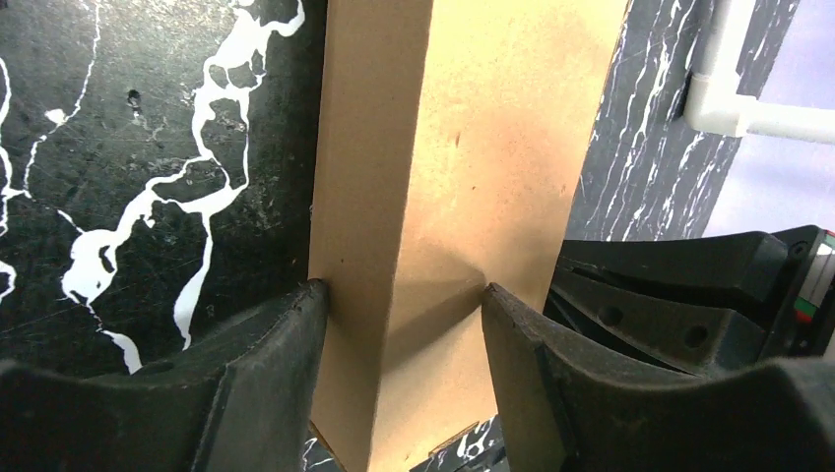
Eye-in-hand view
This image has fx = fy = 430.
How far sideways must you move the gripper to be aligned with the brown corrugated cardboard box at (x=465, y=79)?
1.6 cm right

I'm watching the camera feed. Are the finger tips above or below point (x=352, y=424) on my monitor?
above

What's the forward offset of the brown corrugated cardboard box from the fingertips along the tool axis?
about 1.7 cm

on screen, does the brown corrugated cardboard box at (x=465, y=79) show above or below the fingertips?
above

